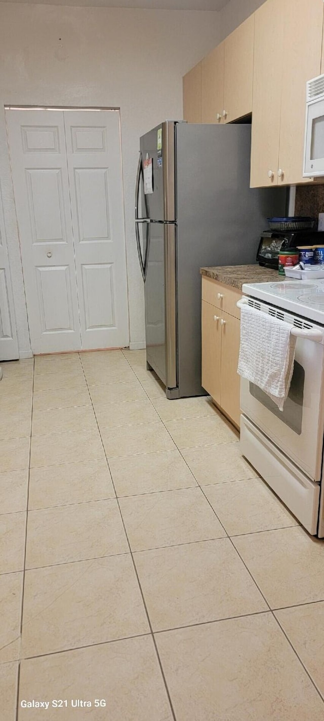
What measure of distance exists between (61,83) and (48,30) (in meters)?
0.36

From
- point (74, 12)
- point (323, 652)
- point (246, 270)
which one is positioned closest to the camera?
point (323, 652)

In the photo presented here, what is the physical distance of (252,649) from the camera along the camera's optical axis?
1459 mm

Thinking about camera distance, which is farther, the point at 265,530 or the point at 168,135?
the point at 168,135

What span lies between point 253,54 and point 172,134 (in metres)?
0.58

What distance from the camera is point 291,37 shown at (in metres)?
2.29

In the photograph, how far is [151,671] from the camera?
55.1 inches

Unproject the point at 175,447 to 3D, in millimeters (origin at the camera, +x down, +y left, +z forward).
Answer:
(460, -73, 2705)

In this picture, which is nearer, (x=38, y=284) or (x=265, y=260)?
(x=265, y=260)

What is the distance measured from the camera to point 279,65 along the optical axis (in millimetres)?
2430

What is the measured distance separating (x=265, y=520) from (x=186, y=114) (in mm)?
3296

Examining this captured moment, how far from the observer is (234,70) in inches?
117

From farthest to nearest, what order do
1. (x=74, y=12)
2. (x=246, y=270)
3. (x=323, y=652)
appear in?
(x=74, y=12) > (x=246, y=270) > (x=323, y=652)

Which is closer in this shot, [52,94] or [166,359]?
[166,359]

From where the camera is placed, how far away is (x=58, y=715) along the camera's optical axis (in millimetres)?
1290

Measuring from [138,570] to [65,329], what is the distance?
3050 millimetres

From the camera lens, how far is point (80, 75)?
3988mm

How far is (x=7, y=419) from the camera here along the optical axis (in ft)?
10.3

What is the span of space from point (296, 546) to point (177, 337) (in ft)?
5.43

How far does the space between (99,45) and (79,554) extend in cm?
377

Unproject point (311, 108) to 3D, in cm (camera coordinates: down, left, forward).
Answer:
(-105, -62, 214)

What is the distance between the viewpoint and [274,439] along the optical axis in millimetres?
2148

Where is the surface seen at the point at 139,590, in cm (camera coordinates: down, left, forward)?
(76, 7, 170)
